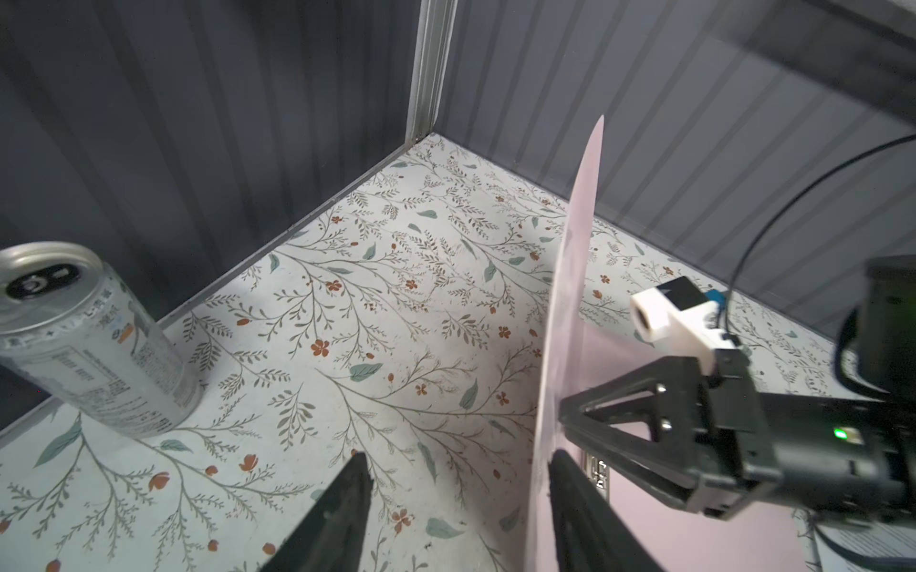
The silver can @ x=84, y=336 within 8 centimeters of the fingers' ends?
Answer:
No.
